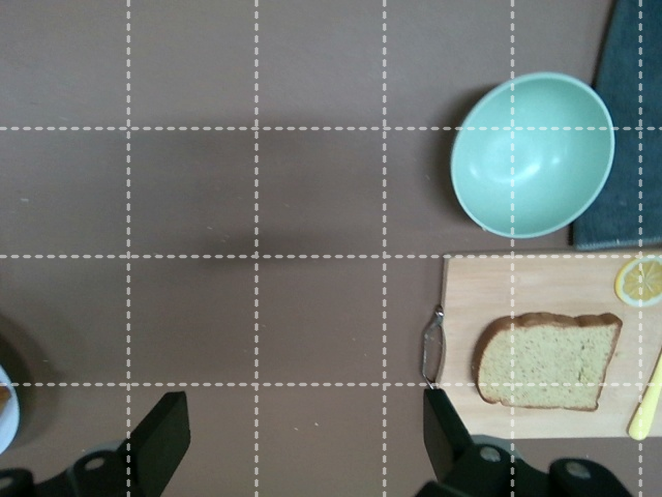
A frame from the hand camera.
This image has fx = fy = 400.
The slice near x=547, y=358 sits 0.42 meters from the camera.
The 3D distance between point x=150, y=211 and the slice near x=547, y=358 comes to 0.44 meters.
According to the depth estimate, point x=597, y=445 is 0.49 meters from the camera.
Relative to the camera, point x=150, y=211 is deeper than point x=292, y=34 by 0.05 meters.
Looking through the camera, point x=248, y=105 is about 0.36 meters away.
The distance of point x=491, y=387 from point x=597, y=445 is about 0.19 meters.
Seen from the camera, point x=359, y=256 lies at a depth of 0.41 meters.
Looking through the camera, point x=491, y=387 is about 0.44 meters away.
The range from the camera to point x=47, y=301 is 0.43 meters.
